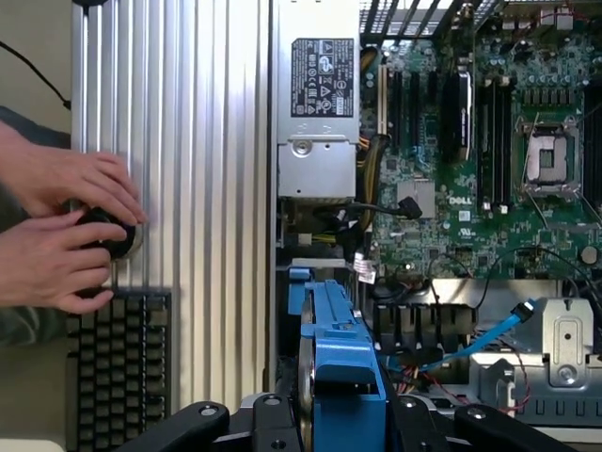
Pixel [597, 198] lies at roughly 43.6 cm from the camera.
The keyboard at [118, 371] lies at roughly 44.2 cm from the camera.
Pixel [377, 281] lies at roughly 45.1 cm from the camera.
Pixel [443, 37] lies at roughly 43.5 cm from the camera.
